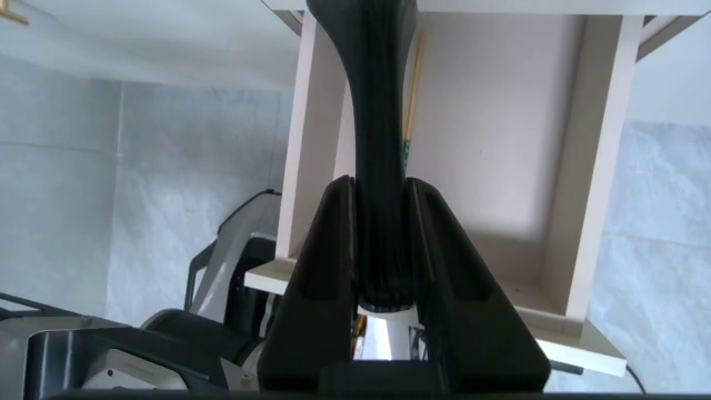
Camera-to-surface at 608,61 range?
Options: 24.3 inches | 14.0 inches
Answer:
14.0 inches
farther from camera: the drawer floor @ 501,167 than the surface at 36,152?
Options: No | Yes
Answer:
No
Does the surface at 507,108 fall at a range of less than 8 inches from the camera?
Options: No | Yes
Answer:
No
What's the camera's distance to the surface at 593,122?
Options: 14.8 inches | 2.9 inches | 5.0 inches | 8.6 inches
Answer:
14.8 inches
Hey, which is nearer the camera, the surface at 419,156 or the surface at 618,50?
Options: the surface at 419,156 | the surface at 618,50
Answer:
the surface at 618,50
